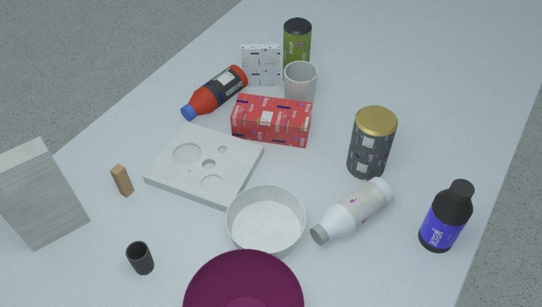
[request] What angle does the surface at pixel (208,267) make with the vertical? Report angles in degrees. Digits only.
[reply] 18
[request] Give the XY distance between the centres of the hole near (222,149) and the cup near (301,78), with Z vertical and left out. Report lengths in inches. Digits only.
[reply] 7.6
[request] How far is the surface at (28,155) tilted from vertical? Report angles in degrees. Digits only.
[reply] 89
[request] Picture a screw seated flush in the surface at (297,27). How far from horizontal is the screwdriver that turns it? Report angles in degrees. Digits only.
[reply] 90
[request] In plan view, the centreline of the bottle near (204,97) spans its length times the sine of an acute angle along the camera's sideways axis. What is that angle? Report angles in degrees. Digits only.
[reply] 41
